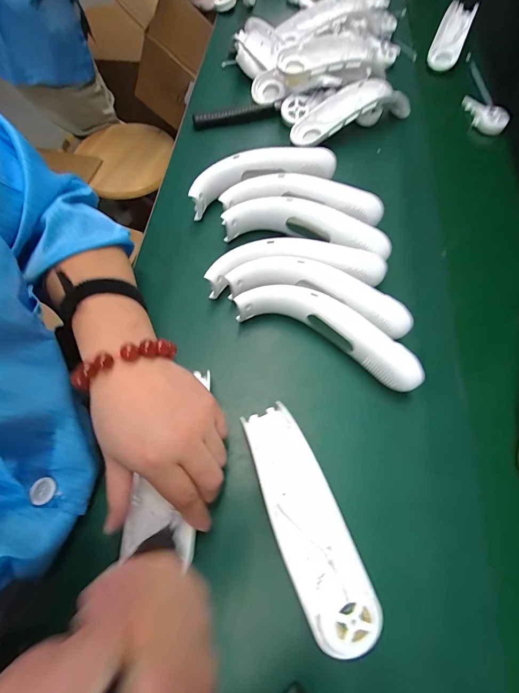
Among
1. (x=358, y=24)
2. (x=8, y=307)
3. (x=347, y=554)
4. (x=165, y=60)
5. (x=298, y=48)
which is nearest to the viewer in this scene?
(x=8, y=307)

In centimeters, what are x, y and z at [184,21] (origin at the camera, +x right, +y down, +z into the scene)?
(-15.6, -67.6, 69.7)

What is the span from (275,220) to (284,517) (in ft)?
1.085

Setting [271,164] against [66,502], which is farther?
[271,164]

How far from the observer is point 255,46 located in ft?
1.904

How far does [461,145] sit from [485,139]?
0.038m

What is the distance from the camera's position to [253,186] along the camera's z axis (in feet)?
1.395

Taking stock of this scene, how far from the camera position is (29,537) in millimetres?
263

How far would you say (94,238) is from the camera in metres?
0.302

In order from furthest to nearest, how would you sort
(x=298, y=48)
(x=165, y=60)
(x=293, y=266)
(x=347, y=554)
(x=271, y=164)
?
(x=165, y=60) > (x=298, y=48) > (x=271, y=164) > (x=293, y=266) > (x=347, y=554)

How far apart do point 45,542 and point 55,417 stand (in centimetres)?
10.7

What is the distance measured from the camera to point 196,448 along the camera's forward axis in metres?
0.243

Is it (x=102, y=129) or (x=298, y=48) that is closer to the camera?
(x=298, y=48)

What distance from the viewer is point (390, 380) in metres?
0.334

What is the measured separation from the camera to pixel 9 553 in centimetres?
25.4

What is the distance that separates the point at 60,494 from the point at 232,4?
904 millimetres

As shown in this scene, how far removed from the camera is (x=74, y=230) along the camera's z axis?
29.2 centimetres

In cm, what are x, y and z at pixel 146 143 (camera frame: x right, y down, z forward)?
(-33.9, -60.8, 99.9)

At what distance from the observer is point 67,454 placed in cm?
27.3

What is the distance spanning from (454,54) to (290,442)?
2.562ft

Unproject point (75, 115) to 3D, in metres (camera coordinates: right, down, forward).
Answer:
(-0.516, -0.647, 0.938)

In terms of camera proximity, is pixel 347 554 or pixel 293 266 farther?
pixel 293 266

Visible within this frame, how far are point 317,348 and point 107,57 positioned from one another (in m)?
1.279
